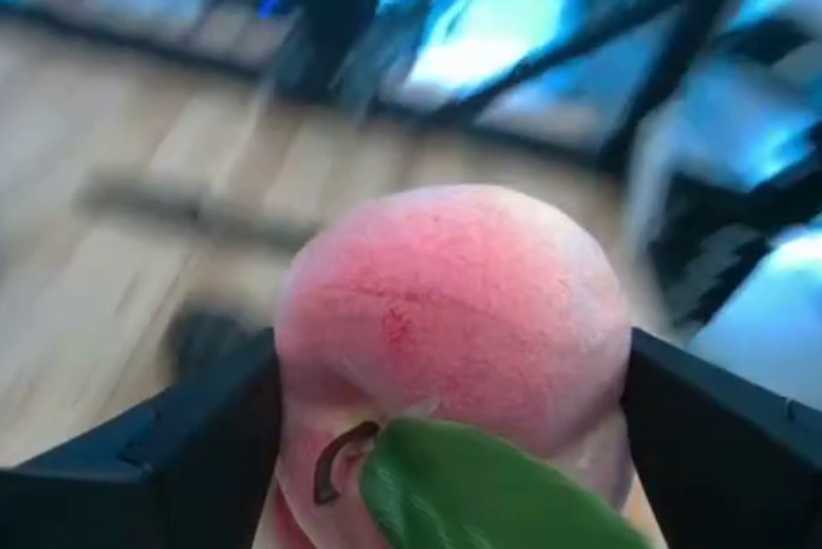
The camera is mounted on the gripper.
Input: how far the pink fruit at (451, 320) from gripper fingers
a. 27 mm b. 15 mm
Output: a.
